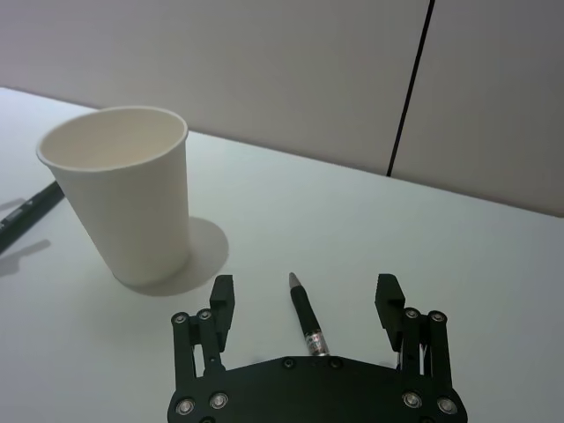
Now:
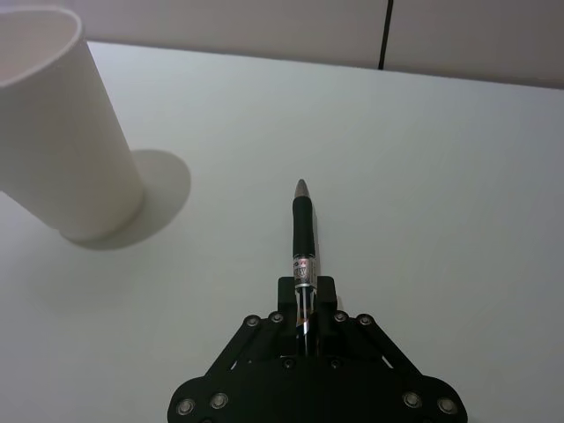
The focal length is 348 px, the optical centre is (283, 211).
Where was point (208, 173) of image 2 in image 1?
[242, 243]
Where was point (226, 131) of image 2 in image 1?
[259, 211]
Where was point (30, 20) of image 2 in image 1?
[142, 117]
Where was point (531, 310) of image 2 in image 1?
[507, 390]
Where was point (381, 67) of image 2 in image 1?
[389, 173]
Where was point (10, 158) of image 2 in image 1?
[114, 213]
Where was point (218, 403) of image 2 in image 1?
on the gripper
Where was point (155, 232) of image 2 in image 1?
[196, 286]
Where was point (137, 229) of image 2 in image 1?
[181, 282]
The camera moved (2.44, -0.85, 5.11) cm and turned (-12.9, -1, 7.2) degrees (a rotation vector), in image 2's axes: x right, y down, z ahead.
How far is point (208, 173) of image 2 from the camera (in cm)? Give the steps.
Match in image 1: (242, 243)
Lens distortion: small
With the camera's turn undone = (242, 243) rotated by (12.9, 1, -7.2) degrees = (247, 169)
Shift in x = 247 − 208 = 39 px
Pixels from centre = 247 − 283 = -36 px
Depth = (focal length × move right − pixels from centre × move ahead) ÷ shift = (348 × 2.44 − (-36) × 5.11) ÷ 39 = (849.12 − (-183.96)) ÷ 39 = 1033.08 ÷ 39 = 26.5 cm
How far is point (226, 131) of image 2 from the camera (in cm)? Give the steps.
Match in image 1: (259, 211)
Lens distortion: small
With the camera's turn undone = (259, 211) rotated by (12.9, 1, -7.2) degrees = (260, 134)
Shift in x = 260 − 226 = 34 px
Pixels from centre = 260 − 283 = -23 px
Depth = (focal length × move right − pixels from centre × move ahead) ÷ shift = (348 × 2.44 − (-23) × 5.11) ÷ 34 = (849.12 − (-117.53)) ÷ 34 = 966.65 ÷ 34 = 28.4 cm
